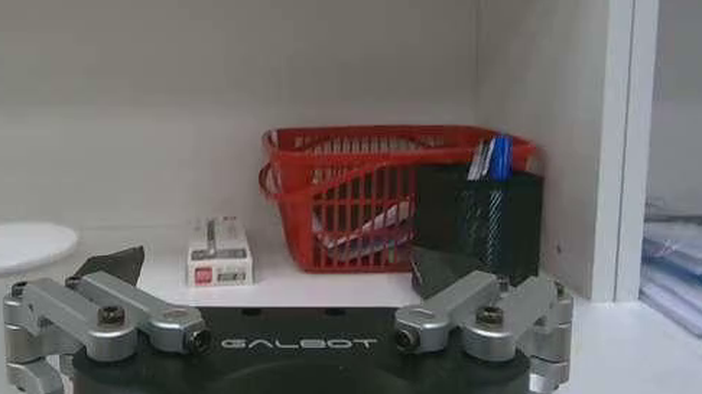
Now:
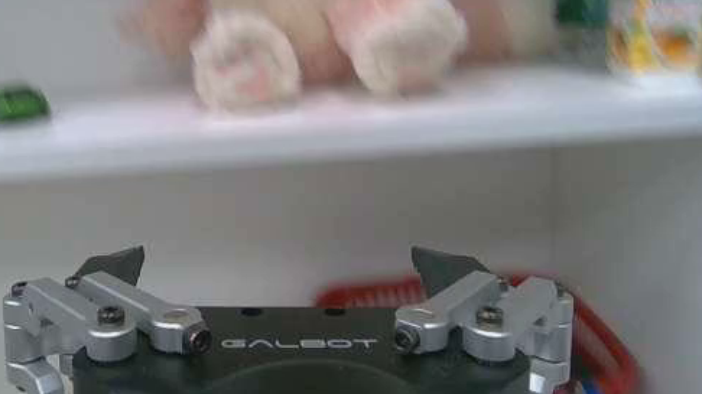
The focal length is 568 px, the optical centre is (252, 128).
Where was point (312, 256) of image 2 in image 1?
[262, 100]
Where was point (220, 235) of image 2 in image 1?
[179, 76]
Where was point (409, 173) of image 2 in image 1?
[350, 26]
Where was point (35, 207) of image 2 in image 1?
[8, 38]
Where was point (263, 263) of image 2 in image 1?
[217, 105]
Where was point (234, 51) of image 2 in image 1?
out of view
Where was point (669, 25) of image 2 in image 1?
out of view
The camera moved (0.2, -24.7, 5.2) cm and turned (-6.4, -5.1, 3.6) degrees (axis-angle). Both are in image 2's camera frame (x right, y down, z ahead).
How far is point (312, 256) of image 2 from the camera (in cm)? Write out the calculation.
In image 1: (262, 100)
Lens distortion: small
Without the rotation = (262, 100) rotated by (6.4, 5.1, -3.6) degrees = (309, 33)
Parallax in y = 33 − 256 = -223 px
Pixels from centre = 33 − 128 = -95 px
Depth = (focal length × move down − pixels from centre × move ahead) / parallax = (568 × (-24.7) − (-95) × 5.2) / (-223) = (-14029.6 − (-494)) / (-223) = -13535.6 / (-223) = 60.7 cm
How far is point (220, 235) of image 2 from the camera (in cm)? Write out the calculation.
In image 1: (179, 76)
Lens distortion: small
Without the rotation = (179, 76) rotated by (6.4, 5.1, -3.6) degrees = (224, 15)
Parallax in y = 15 − 235 = -220 px
Pixels from centre = 15 − 128 = -113 px
Depth = (focal length × move down − pixels from centre × move ahead) / parallax = (568 × (-24.7) − (-113) × 5.2) / (-220) = (-14029.6 − (-587.6)) / (-220) = -13442 / (-220) = 61.1 cm
